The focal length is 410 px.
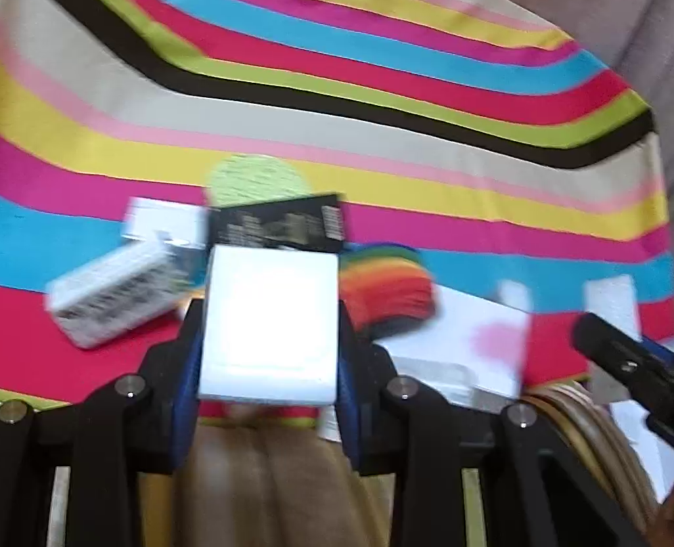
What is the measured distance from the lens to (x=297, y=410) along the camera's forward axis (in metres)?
0.22

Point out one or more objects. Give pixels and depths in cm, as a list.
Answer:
- striped round table (329, 111): 40.0 cm
- white barcode box (112, 301): 17.7 cm
- rainbow sponge (388, 285): 21.4 cm
- white-and-pink box (460, 347): 22.6 cm
- small white box (270, 321): 9.5 cm
- black box (276, 222): 22.6 cm

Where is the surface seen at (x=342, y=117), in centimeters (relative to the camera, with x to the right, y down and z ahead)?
(0.9, -16.2, 40.0)

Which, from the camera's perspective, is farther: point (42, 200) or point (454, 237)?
point (454, 237)

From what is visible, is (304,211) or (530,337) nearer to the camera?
(304,211)

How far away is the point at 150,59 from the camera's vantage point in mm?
318

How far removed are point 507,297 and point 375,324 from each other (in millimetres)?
111

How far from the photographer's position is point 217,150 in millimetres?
310

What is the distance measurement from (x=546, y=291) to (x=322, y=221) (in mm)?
246

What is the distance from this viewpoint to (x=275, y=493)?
0.15 m

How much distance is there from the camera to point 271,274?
9.9cm

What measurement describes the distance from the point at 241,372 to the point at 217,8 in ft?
1.64

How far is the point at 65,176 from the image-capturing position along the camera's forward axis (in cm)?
23.7

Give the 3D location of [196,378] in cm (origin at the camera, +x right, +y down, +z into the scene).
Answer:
(-3.2, 2.6, 9.0)

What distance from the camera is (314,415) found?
217 millimetres

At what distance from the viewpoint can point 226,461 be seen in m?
0.16

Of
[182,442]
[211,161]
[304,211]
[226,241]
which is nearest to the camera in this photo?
[182,442]

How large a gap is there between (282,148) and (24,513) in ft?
1.09
